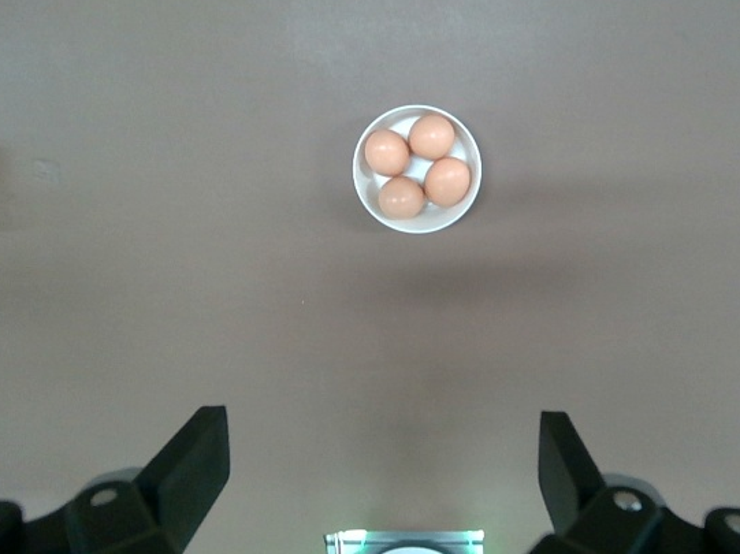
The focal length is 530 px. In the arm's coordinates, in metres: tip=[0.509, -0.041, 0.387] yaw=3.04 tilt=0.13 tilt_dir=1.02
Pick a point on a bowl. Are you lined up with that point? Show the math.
Bowl: pixel (437, 218)
Going straight down, the gripper lands at: (429, 203)
Gap right in the picture ≈ 0.007 m
Gap up in the picture ≈ -0.012 m
Picture right, in the arm's axes = (cos(yaw), sin(yaw)) = (cos(3.04), sin(3.04)) = (-0.995, 0.101)
Picture up, in the arm's axes = (-sin(yaw), cos(yaw)) = (-0.101, -0.995)
Move = gap right · picture right + gap up · picture up = 0.007 · (-0.995, 0.101) + (-0.012) · (-0.101, -0.995) = (-0.006, 0.013) m
New position = tip + move = (0.509, -0.041) + (-0.006, 0.013) = (0.503, -0.028) m
Distance to move = √((-0.006)² + 0.013²) = 0.014 m
Lined up (within 0.02 m)? 0.014 < 0.02, so yes
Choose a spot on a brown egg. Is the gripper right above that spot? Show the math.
Brown egg: pixel (449, 177)
Going straight down, the gripper lands at: (429, 203)
Gap right in the picture ≈ 0.019 m
Gap up in the picture ≈ 0.030 m
Picture right, in the arm's axes = (cos(yaw), sin(yaw)) = (cos(3.04), sin(3.04)) = (-0.995, 0.101)
Picture up, in the arm's axes = (-sin(yaw), cos(yaw)) = (-0.101, -0.995)
Move = gap right · picture right + gap up · picture up = 0.019 · (-0.995, 0.101) + 0.030 · (-0.101, -0.995) = (-0.022, -0.028) m
New position = tip + move = (0.509, -0.041) + (-0.022, -0.028) = (0.487, -0.069) m
Distance to move = √((-0.022)² + (-0.028)²) = 0.036 m
Lined up (within 0.02 m)? 0.036 ≥ 0.02, so no
